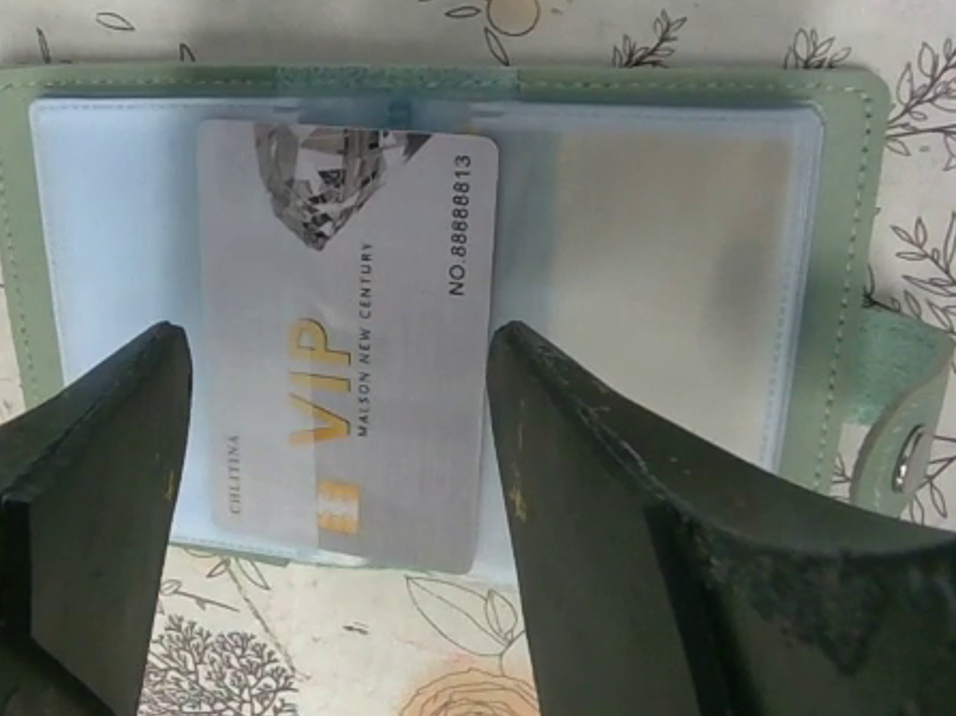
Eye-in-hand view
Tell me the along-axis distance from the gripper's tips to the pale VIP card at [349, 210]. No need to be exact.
28mm

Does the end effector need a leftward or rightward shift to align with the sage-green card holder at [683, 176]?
Right

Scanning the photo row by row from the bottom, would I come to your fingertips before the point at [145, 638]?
No

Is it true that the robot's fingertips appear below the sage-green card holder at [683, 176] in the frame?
Yes

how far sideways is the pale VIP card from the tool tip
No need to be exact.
2mm right

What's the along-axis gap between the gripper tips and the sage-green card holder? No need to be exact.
28mm

